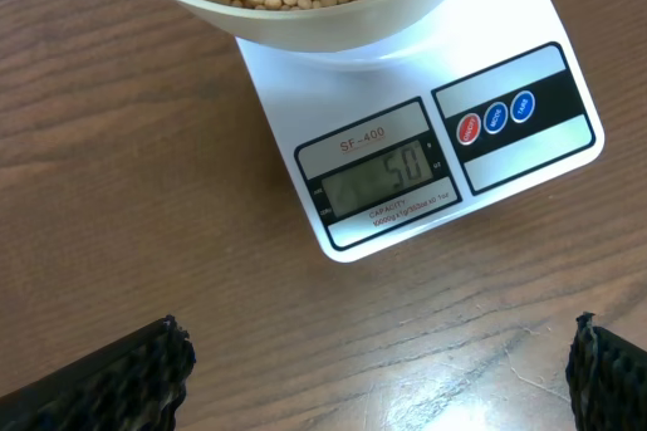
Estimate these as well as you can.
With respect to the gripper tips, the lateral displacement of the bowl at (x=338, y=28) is 1.4cm left.
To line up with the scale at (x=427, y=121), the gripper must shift right.
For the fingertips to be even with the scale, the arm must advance 12.5cm.
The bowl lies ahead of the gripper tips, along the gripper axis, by 7.3cm.
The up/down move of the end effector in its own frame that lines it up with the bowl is 6.6cm up.
